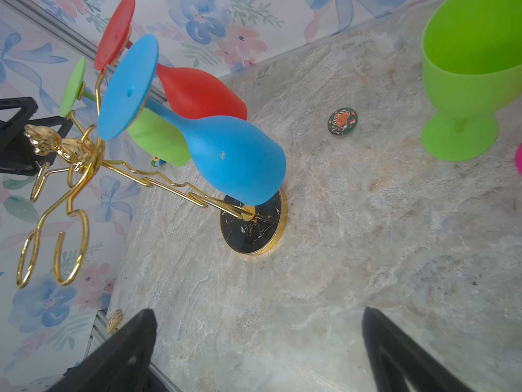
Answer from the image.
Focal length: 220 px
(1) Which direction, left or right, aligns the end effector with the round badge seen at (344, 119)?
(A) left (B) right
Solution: B
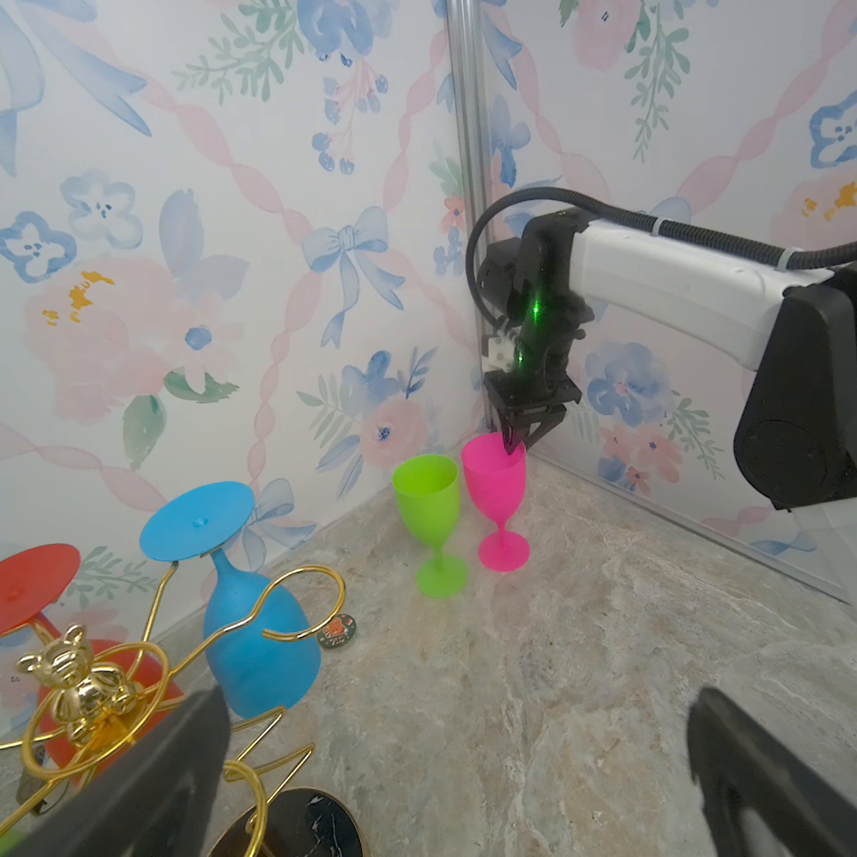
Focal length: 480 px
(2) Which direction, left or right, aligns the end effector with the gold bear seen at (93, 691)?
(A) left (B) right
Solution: A
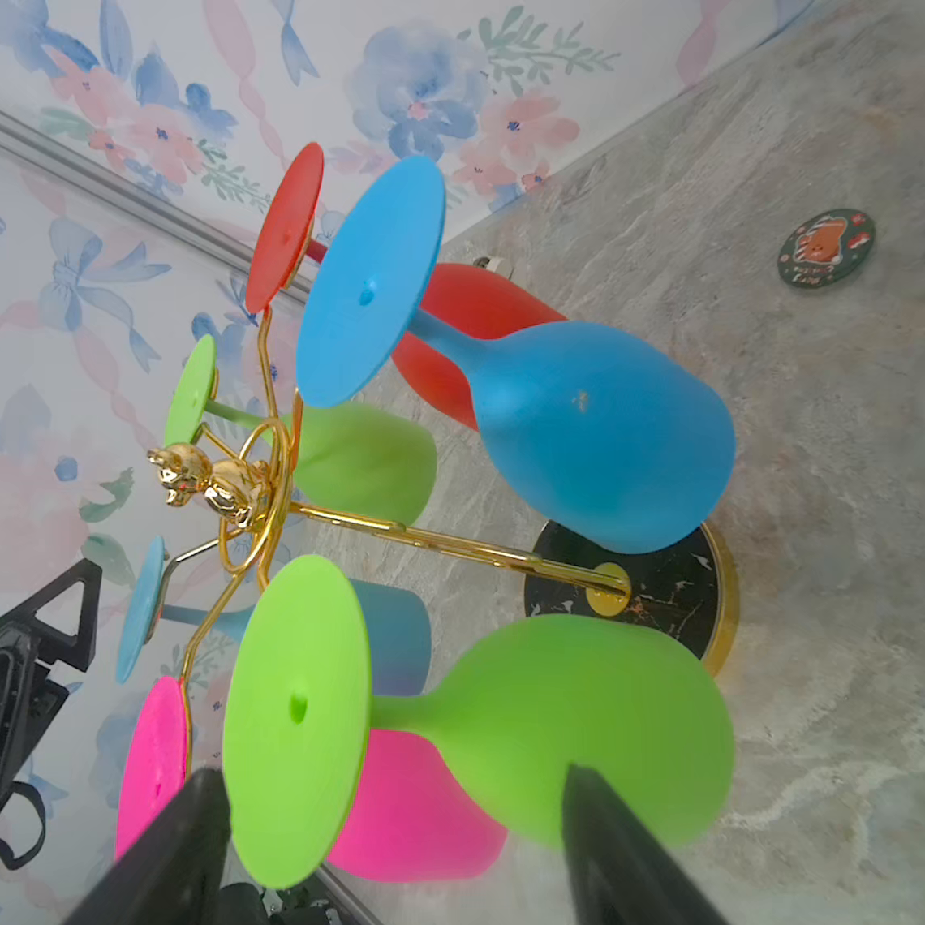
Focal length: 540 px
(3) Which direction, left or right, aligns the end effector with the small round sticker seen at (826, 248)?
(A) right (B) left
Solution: A
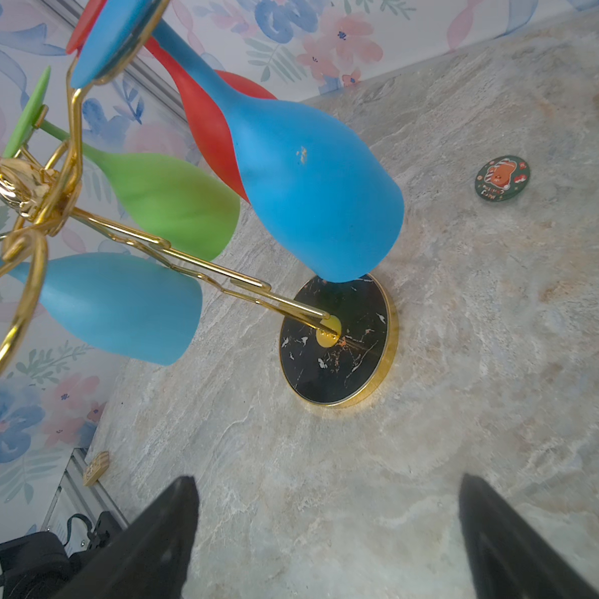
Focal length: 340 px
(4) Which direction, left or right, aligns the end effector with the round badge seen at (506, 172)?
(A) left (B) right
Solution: B
